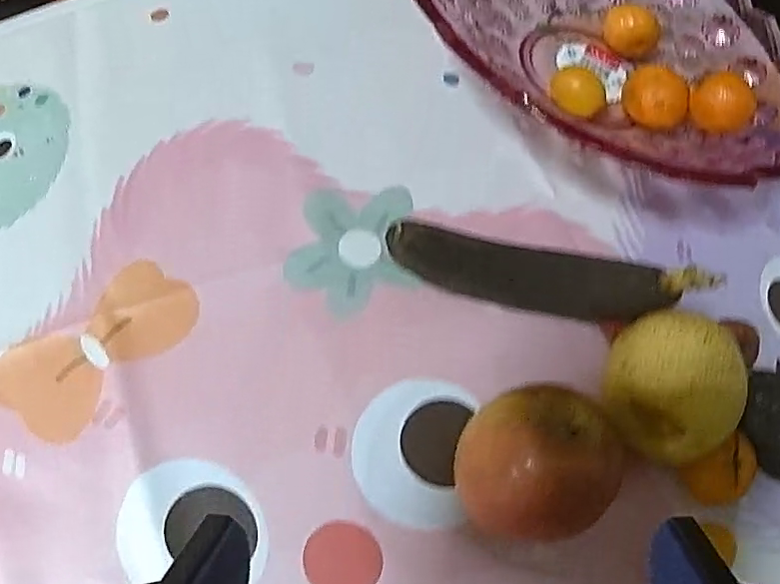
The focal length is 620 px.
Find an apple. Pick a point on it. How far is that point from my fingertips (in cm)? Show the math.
Where the fingertips would meet: pixel (441, 525), depth: about 13.1 cm
Apple: pixel (542, 460), depth: about 22.7 cm
Forward = object depth - fingertip depth = 22.7 - 13.1 = 9.6 cm
Right of the fingertips: about 3.8 cm
Down from the fingertips: about 0.1 cm
Total distance = sqrt(forward^2 + right^2 + down^2) = sqrt(9.6^2 + 3.8^2 + 0.1^2) = 10.3 cm
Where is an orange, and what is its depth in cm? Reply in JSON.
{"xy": [653, 95], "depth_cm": 34.4}
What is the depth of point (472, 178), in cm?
33.1
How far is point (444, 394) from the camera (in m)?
0.288
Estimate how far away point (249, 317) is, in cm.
27.9
